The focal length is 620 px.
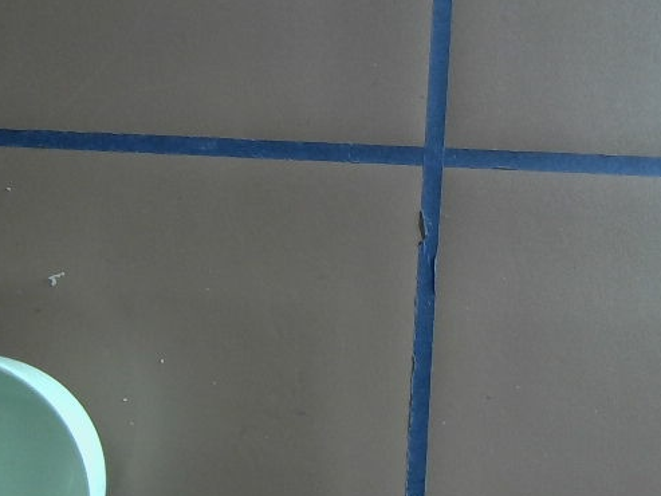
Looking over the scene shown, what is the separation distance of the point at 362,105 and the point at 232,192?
8.3cm

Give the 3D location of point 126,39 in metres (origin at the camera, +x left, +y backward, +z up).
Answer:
(0.109, -0.332, 0.112)

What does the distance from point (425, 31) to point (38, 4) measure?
20.9cm

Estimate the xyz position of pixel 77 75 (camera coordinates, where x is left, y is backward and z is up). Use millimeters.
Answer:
(136, -335, 93)

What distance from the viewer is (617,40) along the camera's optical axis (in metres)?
0.31

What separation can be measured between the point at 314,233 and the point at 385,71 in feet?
0.30

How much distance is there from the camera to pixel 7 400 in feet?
1.09

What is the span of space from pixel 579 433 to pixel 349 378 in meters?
0.12

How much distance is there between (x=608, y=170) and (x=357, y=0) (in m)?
0.16

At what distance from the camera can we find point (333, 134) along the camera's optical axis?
32.5cm

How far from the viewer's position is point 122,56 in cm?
33.3

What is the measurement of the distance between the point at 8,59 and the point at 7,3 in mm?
31

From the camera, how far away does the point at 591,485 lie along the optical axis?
320 mm

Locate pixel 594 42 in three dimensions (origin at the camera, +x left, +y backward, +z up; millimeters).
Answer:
(-136, -314, 106)

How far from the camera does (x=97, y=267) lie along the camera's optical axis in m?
0.34

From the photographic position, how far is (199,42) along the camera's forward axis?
0.33m

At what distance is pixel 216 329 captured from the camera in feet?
1.09

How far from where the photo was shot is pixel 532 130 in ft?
1.04

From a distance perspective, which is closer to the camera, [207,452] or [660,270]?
[660,270]

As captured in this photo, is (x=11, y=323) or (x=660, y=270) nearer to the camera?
(x=660, y=270)

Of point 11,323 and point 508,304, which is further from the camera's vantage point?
point 11,323
